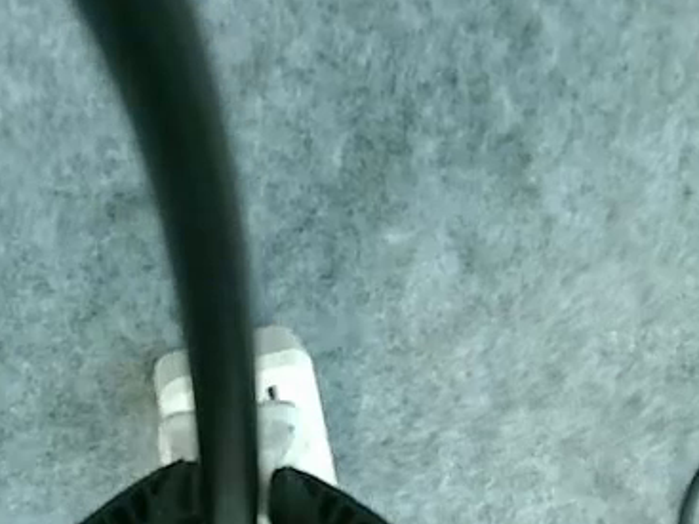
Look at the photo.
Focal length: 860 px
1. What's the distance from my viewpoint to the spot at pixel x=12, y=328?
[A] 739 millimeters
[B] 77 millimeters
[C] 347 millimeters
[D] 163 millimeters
[D]
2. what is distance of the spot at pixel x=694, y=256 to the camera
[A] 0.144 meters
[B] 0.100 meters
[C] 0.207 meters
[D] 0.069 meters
[C]
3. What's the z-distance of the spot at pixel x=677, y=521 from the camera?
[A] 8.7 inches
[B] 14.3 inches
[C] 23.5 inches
[A]
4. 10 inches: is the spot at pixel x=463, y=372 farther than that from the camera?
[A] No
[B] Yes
[A]
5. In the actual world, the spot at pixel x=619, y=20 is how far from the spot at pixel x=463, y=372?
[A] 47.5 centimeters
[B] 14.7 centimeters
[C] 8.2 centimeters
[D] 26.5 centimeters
[C]
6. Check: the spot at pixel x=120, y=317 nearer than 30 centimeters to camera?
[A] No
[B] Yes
[B]
